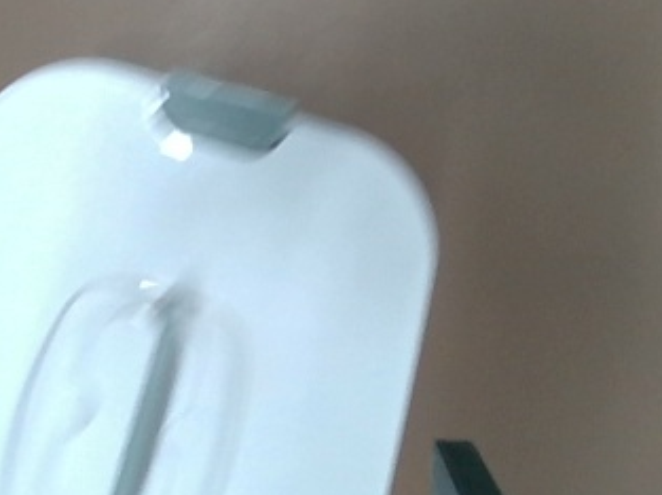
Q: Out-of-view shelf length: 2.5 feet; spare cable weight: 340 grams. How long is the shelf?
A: The shelf is 2.5 feet long.
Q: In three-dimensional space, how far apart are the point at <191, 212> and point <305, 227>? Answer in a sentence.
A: As the crow flies, the point at <191, 212> to point <305, 227> is 2.2 inches.
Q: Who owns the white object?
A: The photo can't show that.
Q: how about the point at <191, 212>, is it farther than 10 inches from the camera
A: yep
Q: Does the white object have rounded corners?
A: Yes, it does.
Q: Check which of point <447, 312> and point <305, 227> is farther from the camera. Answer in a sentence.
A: Depth comparison of point <447, 312> and point <305, 227>: the farther is point <447, 312>.
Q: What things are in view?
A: A white plastic-looking object with grey-green parts, a brown surface, and a dark gripper tip.
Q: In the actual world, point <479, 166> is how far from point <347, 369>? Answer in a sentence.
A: Measured in 3D, the distance from point <479, 166> to point <347, 369> is 9.4 inches.
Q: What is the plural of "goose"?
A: Geese.
